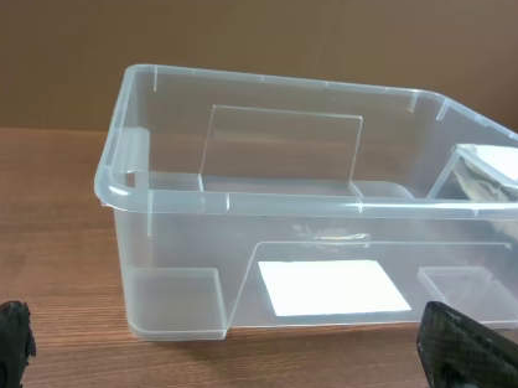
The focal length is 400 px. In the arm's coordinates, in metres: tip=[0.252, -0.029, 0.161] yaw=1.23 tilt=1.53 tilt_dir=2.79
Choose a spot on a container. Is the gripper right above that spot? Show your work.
Container: pixel (239, 197)
Going straight down, the gripper lands: below the image
Gap right in the image ≈ 0.013 m
Gap up in the image ≈ 0.129 m
Image right, in the arm's axes = (cos(yaw), sin(yaw)) = (cos(1.23), sin(1.23)) = (0.334, 0.942)
Image up, in the arm's axes = (-sin(yaw), cos(yaw)) = (-0.942, 0.334)
Move = gap right × image right + gap up × image up = 0.013 × (0.334, 0.942) + 0.129 × (-0.942, 0.334) = (-0.117, 0.055) m
Target = tip + move = (0.252, -0.029) + (-0.117, 0.055) = (0.135, 0.026) m
Length of the move = √((-0.117)² + 0.055²) = 0.129 m
Lined up (within 0.02 m)? 0.129 ≥ 0.02, so no
